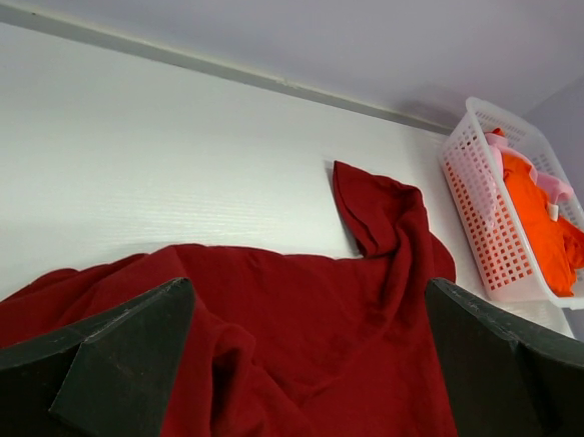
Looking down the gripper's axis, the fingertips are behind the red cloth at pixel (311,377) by 48 mm.
